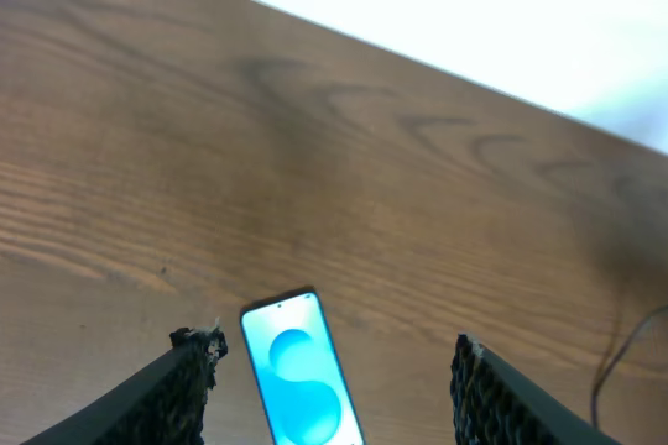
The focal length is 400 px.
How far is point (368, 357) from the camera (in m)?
0.39
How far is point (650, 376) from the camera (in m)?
0.49
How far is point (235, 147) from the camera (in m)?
0.42
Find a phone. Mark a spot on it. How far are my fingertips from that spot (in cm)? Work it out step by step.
Where the fingertips would meet: pixel (332, 364), depth ≈ 9.5 cm
Phone: pixel (311, 413), depth ≈ 35.2 cm
Ahead = object depth − fingertip depth = 35.2 − 9.5 = 25.7 cm
Right of the fingertips ≈ -2.2 cm
Down from the fingertips ≈ 13.4 cm
Total distance = √(ahead² + right² + down²) = √(25.7² + (-2.2)² + 13.4²) = 29.1 cm
